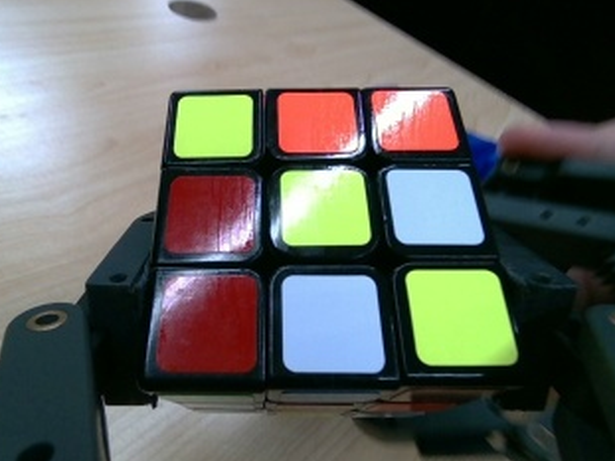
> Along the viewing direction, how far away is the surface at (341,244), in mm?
76 millimetres
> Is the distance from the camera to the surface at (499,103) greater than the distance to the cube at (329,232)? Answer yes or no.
yes
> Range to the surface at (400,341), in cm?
7.0 centimetres
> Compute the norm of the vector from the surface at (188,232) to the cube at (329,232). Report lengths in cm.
2.5 centimetres
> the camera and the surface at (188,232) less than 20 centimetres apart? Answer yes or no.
yes
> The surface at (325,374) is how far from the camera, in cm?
6.6 centimetres
